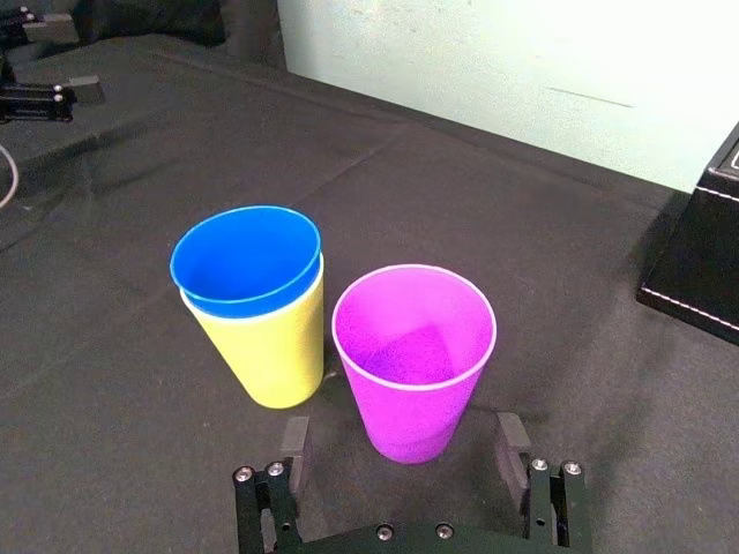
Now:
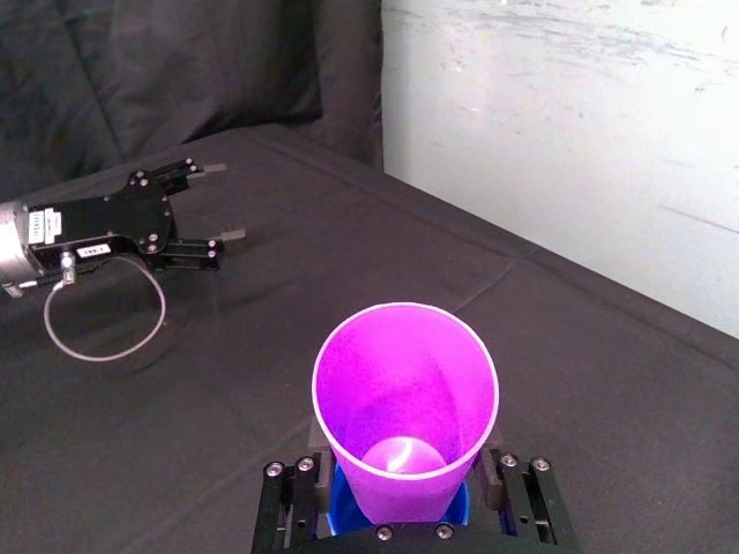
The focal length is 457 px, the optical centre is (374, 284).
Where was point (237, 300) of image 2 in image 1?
[113, 182]
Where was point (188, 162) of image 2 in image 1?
[24, 10]
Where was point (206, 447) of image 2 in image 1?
[77, 306]
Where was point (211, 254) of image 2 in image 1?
[58, 98]
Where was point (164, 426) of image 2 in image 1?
[28, 294]
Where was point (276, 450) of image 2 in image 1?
[155, 299]
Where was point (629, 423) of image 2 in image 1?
[511, 237]
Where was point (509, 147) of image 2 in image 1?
[407, 48]
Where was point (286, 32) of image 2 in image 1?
out of view
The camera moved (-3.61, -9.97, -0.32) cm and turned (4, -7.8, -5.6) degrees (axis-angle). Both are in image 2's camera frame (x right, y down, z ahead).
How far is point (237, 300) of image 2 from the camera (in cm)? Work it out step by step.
Same point in image 1: (113, 182)
Lens distortion: small
With the camera's turn undone = (113, 182) rotated by (-4, 7.8, 5.6) degrees = (201, 200)
Disparity in y = 200 − 300 = -100 px
Pixels from centre = 200 − 284 = -84 px
Depth = (focal length × move down − pixels from centre × move ahead) / disparity = (457 × (-9.97) − (-84) × (-0.32)) / (-100) = (-4556.29 − 26.88) / (-100) = -4583.17 / (-100) = 45.8 cm
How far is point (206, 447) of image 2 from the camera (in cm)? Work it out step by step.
Same point in image 1: (77, 306)
Lens distortion: small
With the camera's turn undone = (77, 306) rotated by (-4, 7.8, 5.6) degrees = (156, 311)
Disparity in y = 311 − 447 = -136 px
Pixels from centre = 311 − 284 = 27 px
Depth = (focal length × move down − pixels from centre × move ahead) / disparity = (457 × (-9.97) − 27 × (-0.32)) / (-136) = (-4556.29 − (-8.64)) / (-136) = -4547.65 / (-136) = 33.4 cm
